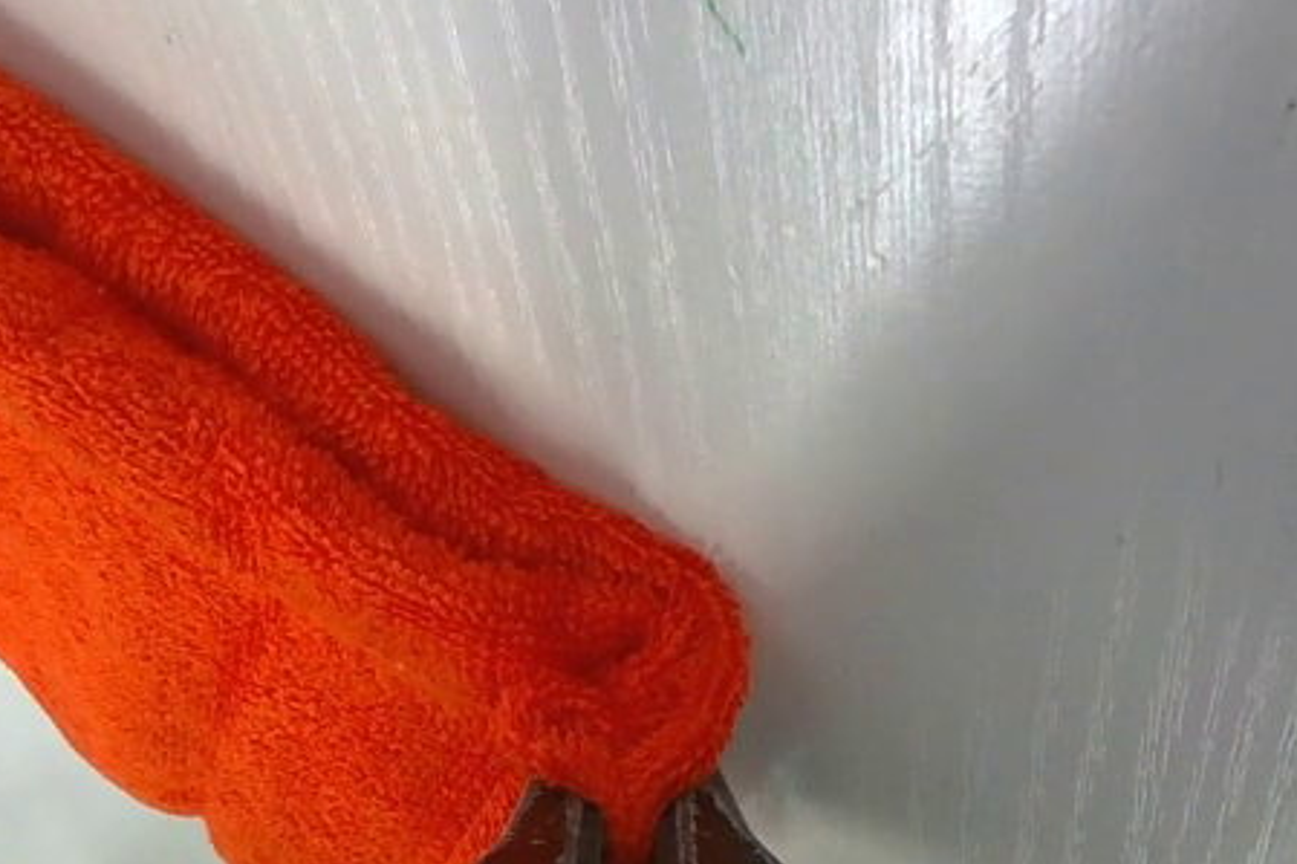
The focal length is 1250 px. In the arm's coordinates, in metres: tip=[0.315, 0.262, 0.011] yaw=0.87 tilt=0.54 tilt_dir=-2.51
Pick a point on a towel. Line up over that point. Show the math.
Towel: at (333, 628)
Going straight down, the gripper lands at: (666, 714)
Offset right in the image ≈ -0.034 m
Offset up in the image ≈ 0.014 m
Image right, in the arm's axes = (cos(yaw), sin(yaw)) = (cos(0.87), sin(0.87)) = (0.645, 0.764)
Image up, in the arm's axes = (-sin(yaw), cos(yaw)) = (-0.764, 0.645)
Move = offset right * image right + offset up * image up = -0.034 * (0.645, 0.764) + 0.014 * (-0.764, 0.645) = (-0.033, -0.017) m
Goal = tip + move = (0.315, 0.262) + (-0.033, -0.017) = (0.282, 0.245) m
Length of the move = sqrt((-0.033)^2 + (-0.017)^2) = 0.037 m
Lined up to begin with (within 0.02 m)? 0.037 >= 0.02, so no
